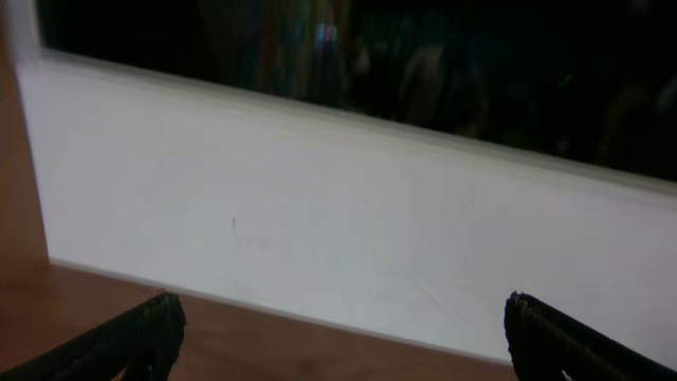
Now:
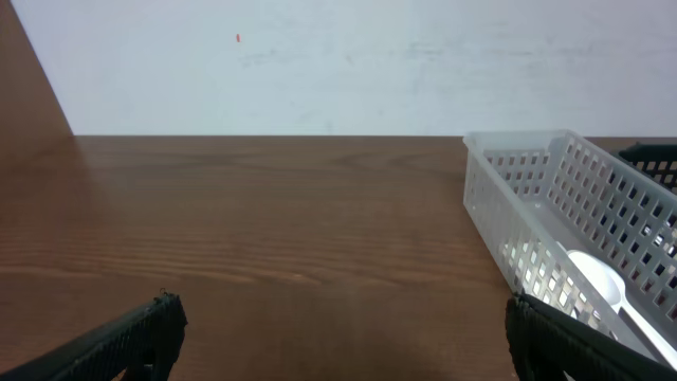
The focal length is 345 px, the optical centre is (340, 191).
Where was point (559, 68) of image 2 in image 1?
hidden
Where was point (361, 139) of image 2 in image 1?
[328, 331]
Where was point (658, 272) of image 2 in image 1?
out of view
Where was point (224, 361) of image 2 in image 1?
out of view
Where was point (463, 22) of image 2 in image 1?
[438, 262]
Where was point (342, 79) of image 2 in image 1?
[322, 279]
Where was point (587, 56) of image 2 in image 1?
hidden
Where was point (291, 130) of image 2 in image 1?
[265, 307]
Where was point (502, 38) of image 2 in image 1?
[470, 281]
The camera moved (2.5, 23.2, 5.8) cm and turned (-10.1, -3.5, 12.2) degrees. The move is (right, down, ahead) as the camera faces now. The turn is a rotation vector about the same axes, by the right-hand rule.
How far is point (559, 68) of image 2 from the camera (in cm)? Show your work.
In image 1: hidden, so can't triangulate
Estimated depth ≈ 54.2 cm
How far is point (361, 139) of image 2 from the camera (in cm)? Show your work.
In image 1: (328, 331)
Lens distortion: small
Without the rotation = (328, 331) rotated by (10.1, 3.5, -12.2) degrees = (371, 262)
Shift in y = 262 − 139 = 123 px
Pixels from centre = 262 − 191 = 71 px
Depth = (focal length × move down − pixels from centre × move ahead) / shift = (345 × 23.2 − 71 × 5.8) / 123 = (8004 − 411.8) / 123 = 7592.2 / 123 = 61.7 cm
